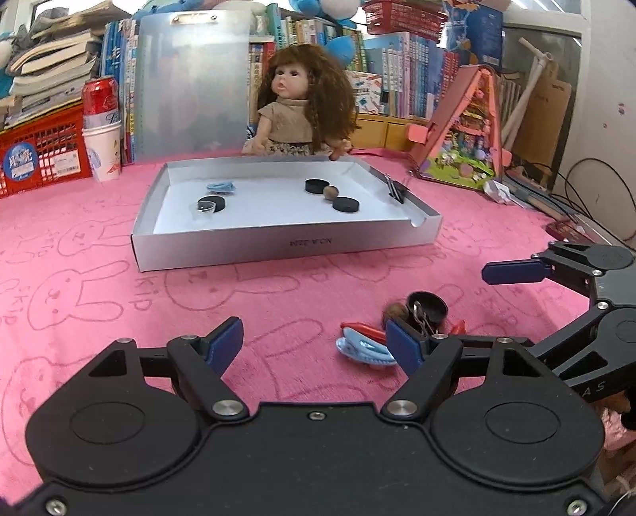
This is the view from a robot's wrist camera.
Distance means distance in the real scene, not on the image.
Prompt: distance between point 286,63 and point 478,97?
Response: 35.0 centimeters

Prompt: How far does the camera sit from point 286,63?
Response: 42.6 centimeters

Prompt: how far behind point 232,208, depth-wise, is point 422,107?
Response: 35.2 centimeters

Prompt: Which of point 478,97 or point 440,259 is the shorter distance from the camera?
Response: point 440,259

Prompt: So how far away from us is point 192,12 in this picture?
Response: 39.5 centimeters

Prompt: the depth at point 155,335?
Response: 17.1 centimeters

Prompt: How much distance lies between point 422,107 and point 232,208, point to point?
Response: 61.6 centimeters

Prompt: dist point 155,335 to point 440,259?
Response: 26.8 centimeters

